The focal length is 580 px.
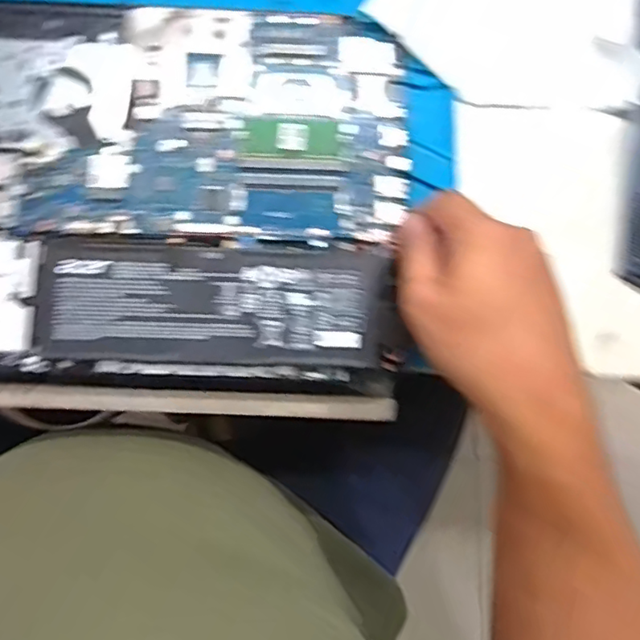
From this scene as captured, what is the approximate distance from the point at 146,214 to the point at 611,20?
366 millimetres

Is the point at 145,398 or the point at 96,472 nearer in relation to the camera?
the point at 96,472

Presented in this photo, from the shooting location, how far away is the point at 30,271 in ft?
1.102

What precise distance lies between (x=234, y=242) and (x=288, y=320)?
0.060 metres

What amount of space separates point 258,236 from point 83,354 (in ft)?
0.434

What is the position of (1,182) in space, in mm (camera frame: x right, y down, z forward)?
(-203, -87, 332)

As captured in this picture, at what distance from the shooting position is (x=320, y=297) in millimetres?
368

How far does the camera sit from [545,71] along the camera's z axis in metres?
0.432

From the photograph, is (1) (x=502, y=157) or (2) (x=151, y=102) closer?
(2) (x=151, y=102)

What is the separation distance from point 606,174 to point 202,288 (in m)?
0.297

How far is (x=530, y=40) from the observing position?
1.407 feet

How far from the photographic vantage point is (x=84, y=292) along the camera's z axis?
34.1 cm

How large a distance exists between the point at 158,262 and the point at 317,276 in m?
0.101

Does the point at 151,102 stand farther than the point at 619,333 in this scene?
No

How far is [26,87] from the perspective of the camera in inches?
13.40

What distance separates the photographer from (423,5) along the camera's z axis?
1.353 ft

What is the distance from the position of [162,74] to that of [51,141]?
8.6 cm

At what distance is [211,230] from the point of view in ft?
1.185

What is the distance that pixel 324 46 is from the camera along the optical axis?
380 mm

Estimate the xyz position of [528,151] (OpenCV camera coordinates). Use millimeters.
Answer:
(147, -123, 431)

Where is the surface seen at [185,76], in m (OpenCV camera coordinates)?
(-0.089, -0.161, 0.355)
